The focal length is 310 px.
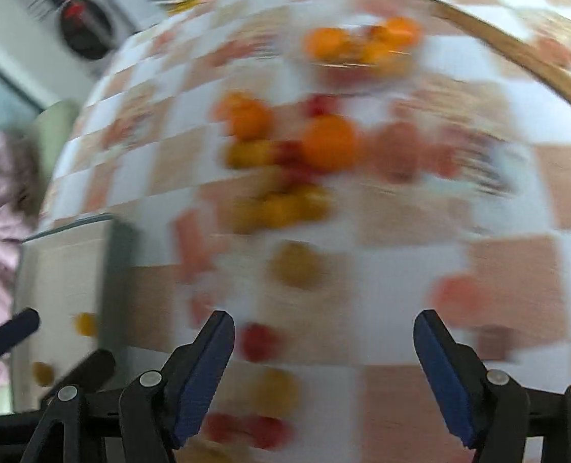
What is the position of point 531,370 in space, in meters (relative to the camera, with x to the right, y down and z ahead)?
(0.129, 0.076, 0.116)

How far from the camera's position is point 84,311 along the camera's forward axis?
9.56 inches

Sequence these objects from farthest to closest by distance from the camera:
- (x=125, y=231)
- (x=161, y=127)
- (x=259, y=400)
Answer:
(x=161, y=127)
(x=125, y=231)
(x=259, y=400)

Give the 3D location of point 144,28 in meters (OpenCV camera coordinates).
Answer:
(-1.209, -1.645, 1.973)

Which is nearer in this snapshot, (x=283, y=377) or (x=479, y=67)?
(x=283, y=377)

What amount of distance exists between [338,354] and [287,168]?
0.117 m

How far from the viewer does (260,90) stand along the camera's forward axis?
26.3 centimetres

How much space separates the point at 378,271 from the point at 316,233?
0.046 m

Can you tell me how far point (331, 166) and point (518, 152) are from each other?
12.7 cm

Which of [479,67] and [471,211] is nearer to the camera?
[471,211]

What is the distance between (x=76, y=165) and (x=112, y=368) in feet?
1.077

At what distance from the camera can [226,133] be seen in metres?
0.257

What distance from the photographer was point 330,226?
190 mm

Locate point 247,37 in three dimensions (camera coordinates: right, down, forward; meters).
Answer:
(-0.050, -0.226, 0.313)

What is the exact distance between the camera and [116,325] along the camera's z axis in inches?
8.22

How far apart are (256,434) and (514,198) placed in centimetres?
20.5

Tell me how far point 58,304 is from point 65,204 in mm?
134

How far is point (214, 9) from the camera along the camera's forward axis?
387 mm

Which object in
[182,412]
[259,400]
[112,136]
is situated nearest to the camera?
[182,412]

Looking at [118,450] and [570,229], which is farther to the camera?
[118,450]

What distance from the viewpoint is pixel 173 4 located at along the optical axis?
1.631 meters

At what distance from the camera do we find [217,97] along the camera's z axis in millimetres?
283

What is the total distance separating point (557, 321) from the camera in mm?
118
